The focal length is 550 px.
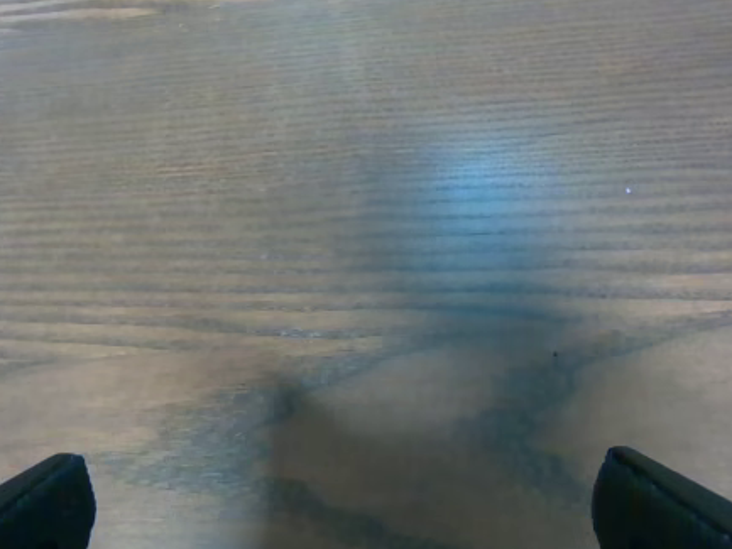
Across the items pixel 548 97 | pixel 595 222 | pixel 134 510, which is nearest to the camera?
pixel 134 510

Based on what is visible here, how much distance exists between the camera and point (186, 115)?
0.242 metres

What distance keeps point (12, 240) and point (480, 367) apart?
19.5 centimetres

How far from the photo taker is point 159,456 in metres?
0.178

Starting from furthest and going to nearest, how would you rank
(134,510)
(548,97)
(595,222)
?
(548,97), (595,222), (134,510)

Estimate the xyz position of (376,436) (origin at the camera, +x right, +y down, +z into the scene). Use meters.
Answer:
(0.003, 0.052, 0.176)

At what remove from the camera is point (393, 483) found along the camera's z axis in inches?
6.69

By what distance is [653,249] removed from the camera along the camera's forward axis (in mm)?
199

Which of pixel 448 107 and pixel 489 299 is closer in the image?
pixel 489 299

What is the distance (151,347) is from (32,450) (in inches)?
2.07

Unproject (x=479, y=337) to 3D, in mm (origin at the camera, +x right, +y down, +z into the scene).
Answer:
(38, 21, 189)

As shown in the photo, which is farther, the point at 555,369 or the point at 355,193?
the point at 355,193

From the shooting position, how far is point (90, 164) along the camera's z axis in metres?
0.234

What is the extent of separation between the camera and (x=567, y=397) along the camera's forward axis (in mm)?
178

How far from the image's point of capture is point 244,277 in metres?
0.205

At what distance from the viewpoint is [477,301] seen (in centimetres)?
19.4

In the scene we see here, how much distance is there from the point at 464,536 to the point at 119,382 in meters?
0.127

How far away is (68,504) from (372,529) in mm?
102

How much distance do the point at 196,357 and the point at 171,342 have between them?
0.039ft

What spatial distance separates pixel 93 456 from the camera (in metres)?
0.179

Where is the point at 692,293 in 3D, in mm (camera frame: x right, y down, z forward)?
(109, 6, 191)

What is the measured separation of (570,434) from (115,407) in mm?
152
